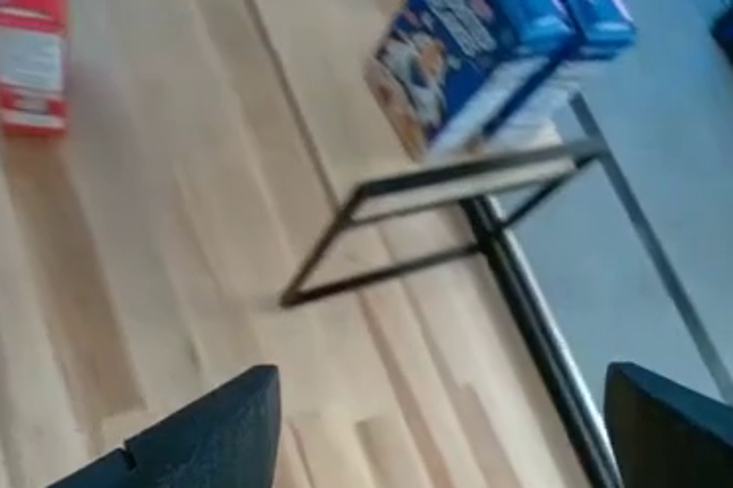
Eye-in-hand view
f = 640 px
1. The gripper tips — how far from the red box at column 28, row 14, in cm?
38.3 cm
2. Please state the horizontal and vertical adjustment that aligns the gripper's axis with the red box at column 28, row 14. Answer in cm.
Left by 22.2 cm and up by 6.9 cm
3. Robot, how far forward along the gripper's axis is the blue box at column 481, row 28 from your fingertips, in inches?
10.3 in
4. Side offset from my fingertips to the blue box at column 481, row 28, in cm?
Right by 3.6 cm
